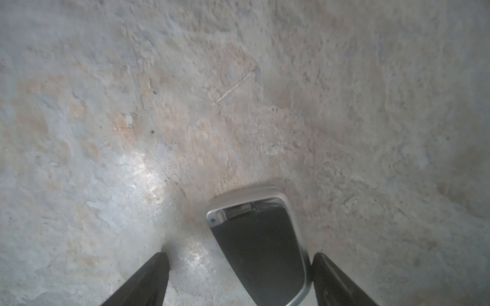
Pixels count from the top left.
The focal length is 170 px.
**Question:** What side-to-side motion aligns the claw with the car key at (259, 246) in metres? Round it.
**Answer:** right 0.01

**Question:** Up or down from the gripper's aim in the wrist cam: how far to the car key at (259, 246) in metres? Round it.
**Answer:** up 0.01

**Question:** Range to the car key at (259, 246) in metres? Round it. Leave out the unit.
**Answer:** 0.09

